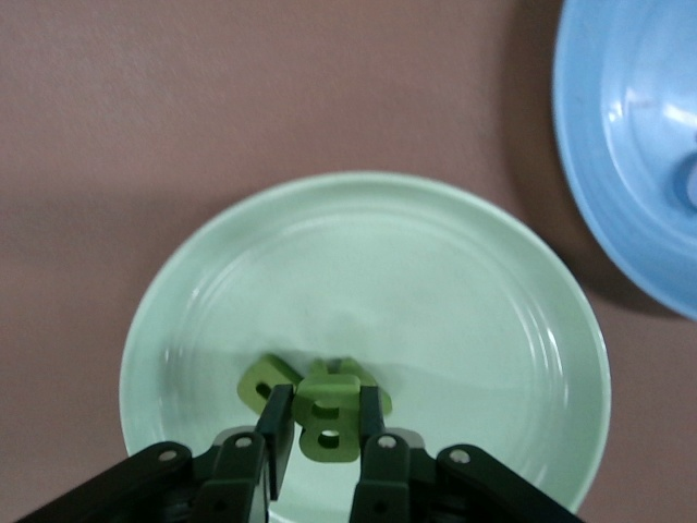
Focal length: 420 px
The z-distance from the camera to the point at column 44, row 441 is eight inches.
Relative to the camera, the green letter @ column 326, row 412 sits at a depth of six inches.
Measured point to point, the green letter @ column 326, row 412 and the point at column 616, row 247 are five inches apart.
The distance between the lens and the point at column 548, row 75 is seven inches.
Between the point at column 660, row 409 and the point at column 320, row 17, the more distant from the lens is the point at column 660, row 409.
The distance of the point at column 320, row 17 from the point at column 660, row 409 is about nine inches.
